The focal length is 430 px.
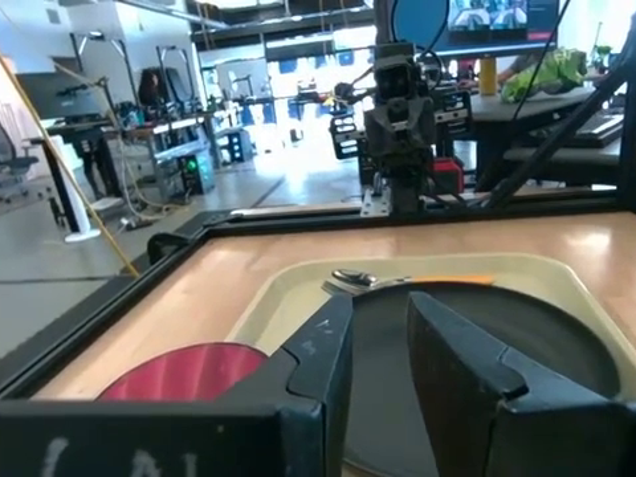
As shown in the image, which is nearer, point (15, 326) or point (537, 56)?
point (537, 56)

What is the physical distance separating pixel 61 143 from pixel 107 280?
179.5 cm

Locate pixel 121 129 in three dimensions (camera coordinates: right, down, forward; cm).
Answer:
(-197.8, -110.1, 444.1)

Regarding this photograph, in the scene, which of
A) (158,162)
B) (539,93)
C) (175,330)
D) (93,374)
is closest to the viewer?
(93,374)

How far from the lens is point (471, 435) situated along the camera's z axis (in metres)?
0.067

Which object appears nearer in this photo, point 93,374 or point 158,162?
point 93,374

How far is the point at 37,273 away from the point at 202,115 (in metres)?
2.796

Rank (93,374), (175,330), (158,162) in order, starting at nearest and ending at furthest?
(93,374) → (175,330) → (158,162)

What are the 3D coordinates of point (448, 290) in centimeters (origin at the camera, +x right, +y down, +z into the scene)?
(13.7, 5.5, 44.1)

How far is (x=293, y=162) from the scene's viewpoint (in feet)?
18.802

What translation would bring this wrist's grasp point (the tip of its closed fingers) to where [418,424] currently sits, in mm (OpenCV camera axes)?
(57, 117, 201)

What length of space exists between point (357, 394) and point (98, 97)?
4773 mm

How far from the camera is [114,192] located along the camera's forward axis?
4742 mm

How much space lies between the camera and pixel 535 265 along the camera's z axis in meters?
0.500

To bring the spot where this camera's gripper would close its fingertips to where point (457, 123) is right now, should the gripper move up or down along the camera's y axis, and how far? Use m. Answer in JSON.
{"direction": "up", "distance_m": 0.171}

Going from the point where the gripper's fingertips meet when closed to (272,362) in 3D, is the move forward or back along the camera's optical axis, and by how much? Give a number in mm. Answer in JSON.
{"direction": "back", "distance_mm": 38}

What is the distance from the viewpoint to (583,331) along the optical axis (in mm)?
328

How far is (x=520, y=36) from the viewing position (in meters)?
1.237

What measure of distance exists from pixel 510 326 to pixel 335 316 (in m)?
0.348

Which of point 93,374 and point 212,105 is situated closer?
point 93,374

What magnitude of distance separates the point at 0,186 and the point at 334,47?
4.441 meters

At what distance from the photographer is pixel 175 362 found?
0.233 metres

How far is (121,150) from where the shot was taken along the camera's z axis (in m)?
4.452

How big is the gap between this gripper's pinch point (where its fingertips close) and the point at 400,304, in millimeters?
343

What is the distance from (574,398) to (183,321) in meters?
0.506

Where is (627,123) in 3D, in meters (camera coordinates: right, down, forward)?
(0.481, -0.178, 0.634)

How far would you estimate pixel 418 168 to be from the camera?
0.716 m
